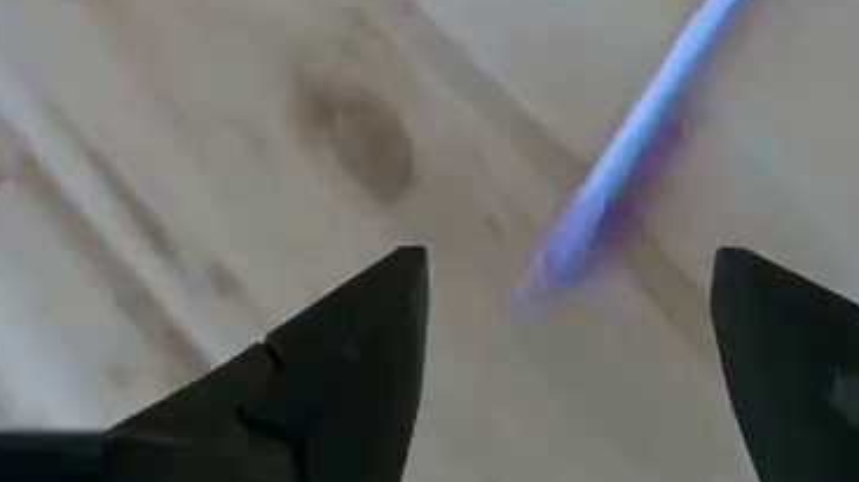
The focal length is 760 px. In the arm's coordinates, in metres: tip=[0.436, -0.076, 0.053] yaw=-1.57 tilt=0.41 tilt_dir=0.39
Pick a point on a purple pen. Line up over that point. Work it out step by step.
Purple pen: at (565, 256)
Spot straight below the gripper: (608, 248)
Gap right in the picture ≈ -0.010 m
Gap up in the picture ≈ -0.002 m
Picture right, in the arm's axes = (cos(yaw), sin(yaw)) = (cos(-1.57), sin(-1.57)) = (0.001, -1.000)
Picture up, in the arm's axes = (-sin(yaw), cos(yaw)) = (1.000, 0.001)
Move = gap right · picture right + gap up · picture up = -0.010 · (0.001, -1.000) + (-0.002) · (1.000, 0.001) = (-0.002, 0.010) m
Goal = tip + move = (0.436, -0.076) + (-0.002, 0.010) = (0.434, -0.066) m
Distance to move = √((-0.002)² + 0.010²) = 0.010 m
Already lined up (within 0.02 m)? 0.010 < 0.02, so yes
